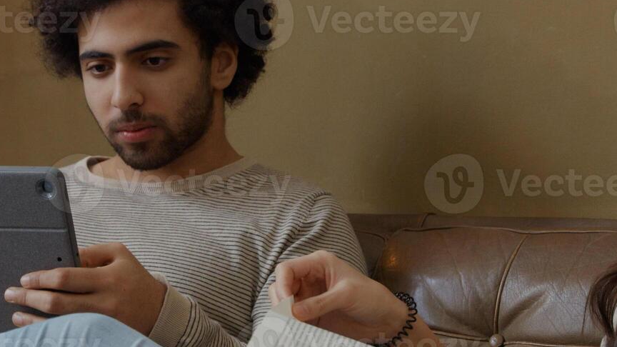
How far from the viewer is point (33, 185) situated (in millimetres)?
1260

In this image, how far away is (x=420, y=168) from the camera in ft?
6.48

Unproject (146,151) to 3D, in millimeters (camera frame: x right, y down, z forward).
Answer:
(-272, -38, 1772)

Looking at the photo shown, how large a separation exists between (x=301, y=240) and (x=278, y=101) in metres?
0.52

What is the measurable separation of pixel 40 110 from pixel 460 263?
3.70 ft

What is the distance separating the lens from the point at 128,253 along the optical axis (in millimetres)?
1416

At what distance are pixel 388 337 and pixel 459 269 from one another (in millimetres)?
503

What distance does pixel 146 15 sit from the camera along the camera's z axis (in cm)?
178

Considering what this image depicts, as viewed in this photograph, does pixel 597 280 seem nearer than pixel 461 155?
Yes

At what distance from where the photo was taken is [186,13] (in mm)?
1800

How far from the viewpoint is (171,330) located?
1421 mm

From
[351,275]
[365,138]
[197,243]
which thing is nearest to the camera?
[351,275]

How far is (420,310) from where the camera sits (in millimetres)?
1690

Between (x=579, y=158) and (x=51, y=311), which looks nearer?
(x=51, y=311)

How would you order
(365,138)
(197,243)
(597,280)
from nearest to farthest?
(597,280) < (197,243) < (365,138)

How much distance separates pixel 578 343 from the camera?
1540 mm

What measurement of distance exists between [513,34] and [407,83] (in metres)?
0.23

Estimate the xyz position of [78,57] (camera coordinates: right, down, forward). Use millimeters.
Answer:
(-424, -215, 1963)

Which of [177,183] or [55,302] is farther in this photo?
[177,183]

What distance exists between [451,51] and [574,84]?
25 cm

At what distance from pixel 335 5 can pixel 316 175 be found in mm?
343

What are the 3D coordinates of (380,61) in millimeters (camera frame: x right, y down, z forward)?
(143, -221, 2012)

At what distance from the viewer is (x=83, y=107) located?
2337mm
